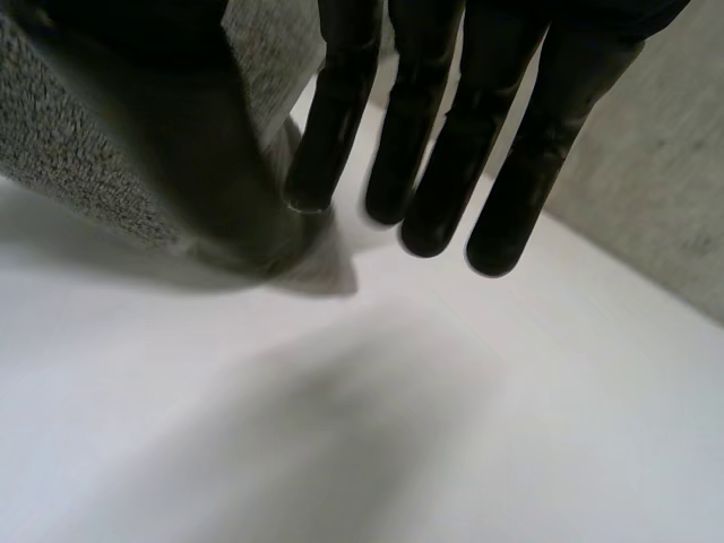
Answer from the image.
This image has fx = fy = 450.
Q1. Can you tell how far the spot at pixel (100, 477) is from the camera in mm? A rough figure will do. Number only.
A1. 264

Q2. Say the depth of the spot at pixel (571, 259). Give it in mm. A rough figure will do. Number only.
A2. 570

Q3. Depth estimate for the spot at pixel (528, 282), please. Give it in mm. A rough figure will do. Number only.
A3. 505

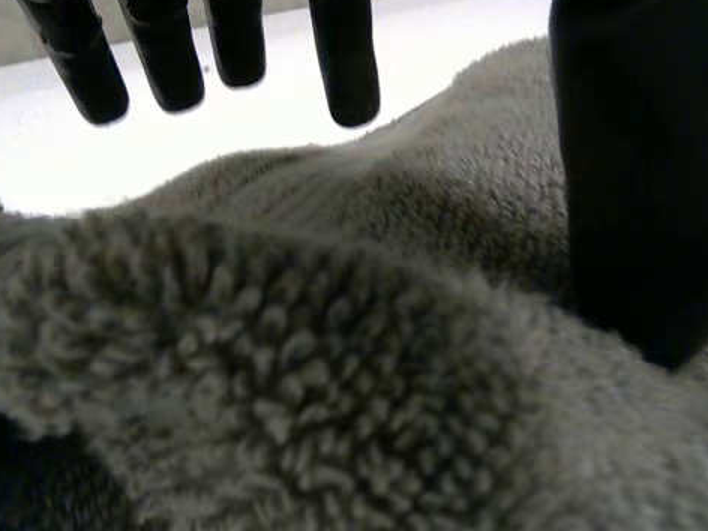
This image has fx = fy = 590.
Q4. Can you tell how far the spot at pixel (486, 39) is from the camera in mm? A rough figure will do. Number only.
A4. 620

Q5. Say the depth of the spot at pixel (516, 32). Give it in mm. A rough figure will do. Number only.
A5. 638

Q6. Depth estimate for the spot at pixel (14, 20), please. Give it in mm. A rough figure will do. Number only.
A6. 573

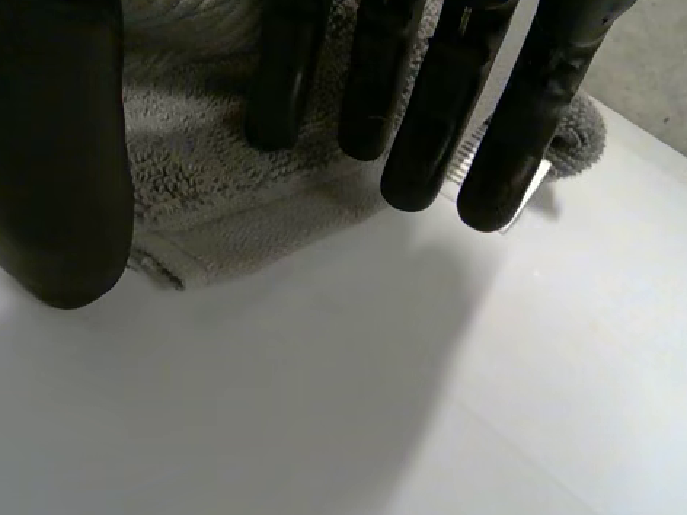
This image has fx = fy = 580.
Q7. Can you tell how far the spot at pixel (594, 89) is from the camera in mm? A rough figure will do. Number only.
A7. 582

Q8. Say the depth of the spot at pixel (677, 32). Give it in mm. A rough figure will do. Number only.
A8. 538

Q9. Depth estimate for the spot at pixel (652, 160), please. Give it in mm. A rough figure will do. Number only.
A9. 484

